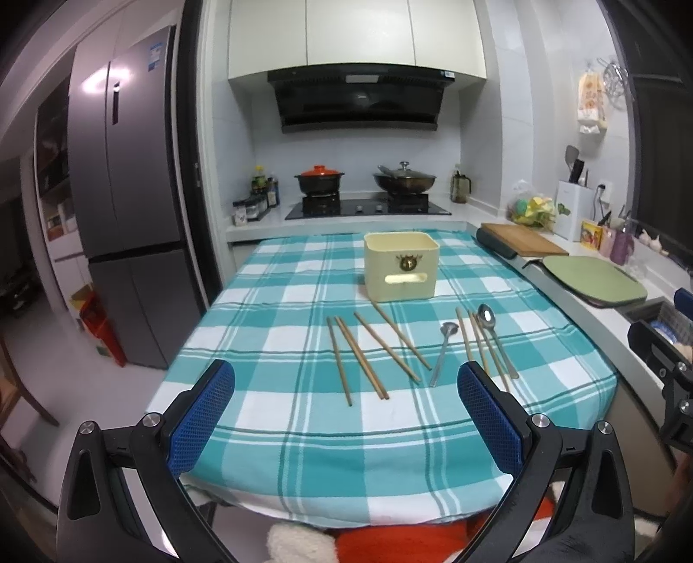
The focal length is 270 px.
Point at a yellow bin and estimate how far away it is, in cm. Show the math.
Location: (400, 264)
Edge pixels: (364, 267), (437, 265)
Size in the image = sqrt((437 - 364)^2 + (267 - 265)^2) = 73 px
Physical size ≈ 16.3 cm
Distance from the camera = focal length * physical size / size in the image = 270 * 16.3 / 73 = 60.3 cm
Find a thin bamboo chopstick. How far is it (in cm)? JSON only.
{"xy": [342, 376], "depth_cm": 40.4}
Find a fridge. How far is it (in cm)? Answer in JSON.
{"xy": [140, 255], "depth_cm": 101.2}
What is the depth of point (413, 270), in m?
0.57
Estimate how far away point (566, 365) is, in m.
0.35
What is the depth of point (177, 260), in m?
1.03
